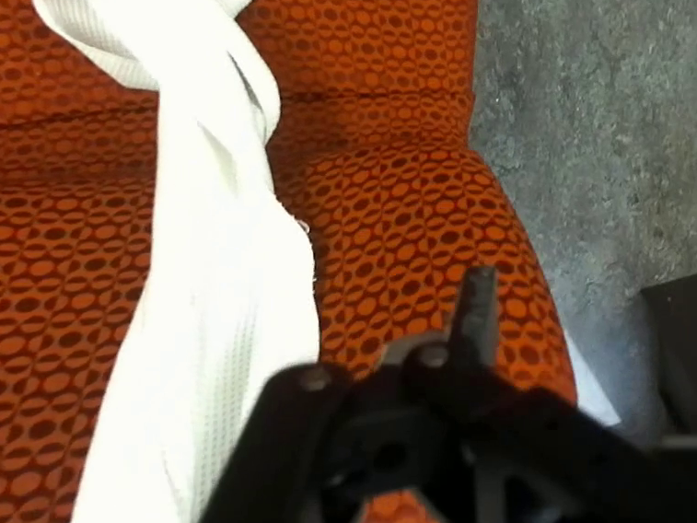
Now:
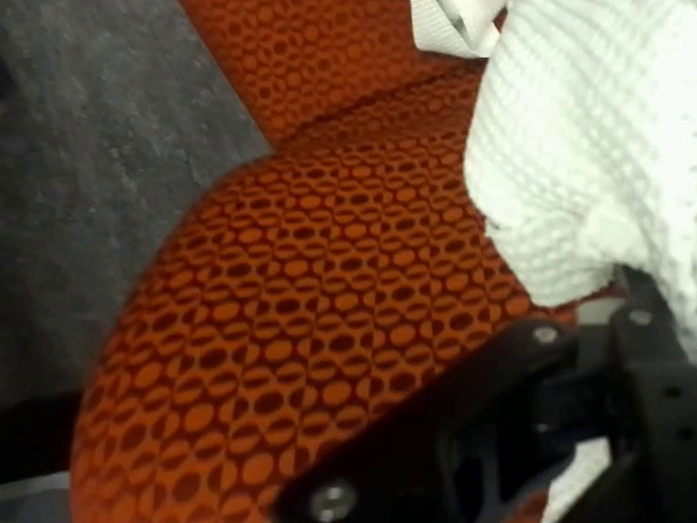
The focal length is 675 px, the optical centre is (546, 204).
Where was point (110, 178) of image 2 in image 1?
out of view
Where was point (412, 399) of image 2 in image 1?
on the gripper
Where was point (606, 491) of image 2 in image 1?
on the gripper
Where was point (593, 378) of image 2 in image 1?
on the gripper
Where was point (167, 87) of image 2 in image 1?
out of view
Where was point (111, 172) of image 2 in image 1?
out of view
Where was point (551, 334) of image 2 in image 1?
on the gripper
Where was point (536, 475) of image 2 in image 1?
on the gripper
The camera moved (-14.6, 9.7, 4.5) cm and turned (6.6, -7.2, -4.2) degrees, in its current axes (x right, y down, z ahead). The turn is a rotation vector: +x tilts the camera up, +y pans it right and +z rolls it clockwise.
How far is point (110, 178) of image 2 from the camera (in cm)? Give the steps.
Match in image 1: out of view, so can't triangulate
Depth by eye ≈ 115.7 cm
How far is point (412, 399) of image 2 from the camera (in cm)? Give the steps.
Match in image 1: it moves with the camera, so can't triangulate
Depth by eye ≈ 10.3 cm
